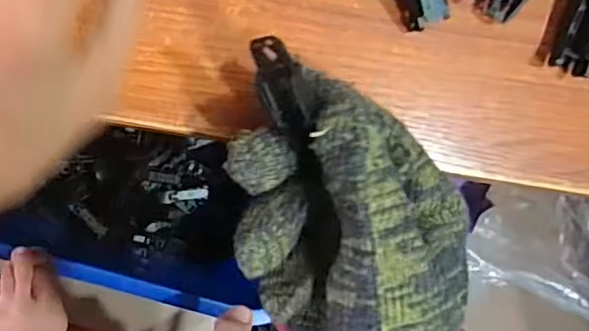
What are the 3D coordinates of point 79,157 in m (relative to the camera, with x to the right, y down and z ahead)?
(-0.245, -0.009, 0.670)

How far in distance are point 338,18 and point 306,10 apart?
1.6 centimetres

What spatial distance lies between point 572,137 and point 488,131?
0.045 meters

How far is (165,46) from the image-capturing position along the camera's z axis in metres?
0.262

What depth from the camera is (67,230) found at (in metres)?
0.661

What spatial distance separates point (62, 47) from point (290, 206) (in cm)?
11.3

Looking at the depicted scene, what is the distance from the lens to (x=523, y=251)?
2.822 feet

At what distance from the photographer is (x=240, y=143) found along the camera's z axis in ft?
0.799

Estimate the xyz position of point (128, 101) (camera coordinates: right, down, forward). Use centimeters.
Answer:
(-7.3, -2.8, 25.8)

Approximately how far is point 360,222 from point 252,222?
0.041 m

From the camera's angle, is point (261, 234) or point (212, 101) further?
point (212, 101)

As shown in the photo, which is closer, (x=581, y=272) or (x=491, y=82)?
(x=491, y=82)

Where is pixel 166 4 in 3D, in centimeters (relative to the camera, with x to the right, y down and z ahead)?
(-5.7, -7.0, 26.2)

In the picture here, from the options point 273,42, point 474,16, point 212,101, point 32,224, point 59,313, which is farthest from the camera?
point 32,224

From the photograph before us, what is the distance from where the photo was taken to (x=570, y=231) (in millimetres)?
812

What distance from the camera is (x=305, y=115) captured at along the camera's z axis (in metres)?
0.238

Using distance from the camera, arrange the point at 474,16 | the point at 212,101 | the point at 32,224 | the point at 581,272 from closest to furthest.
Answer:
the point at 212,101 → the point at 474,16 → the point at 32,224 → the point at 581,272

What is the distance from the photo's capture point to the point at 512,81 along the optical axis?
1.039 ft

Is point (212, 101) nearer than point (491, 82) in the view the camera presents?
Yes

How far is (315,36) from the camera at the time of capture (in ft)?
0.931

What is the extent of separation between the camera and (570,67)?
12.59 inches

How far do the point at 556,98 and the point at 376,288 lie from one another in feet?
0.501

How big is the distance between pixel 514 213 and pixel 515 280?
8.8cm
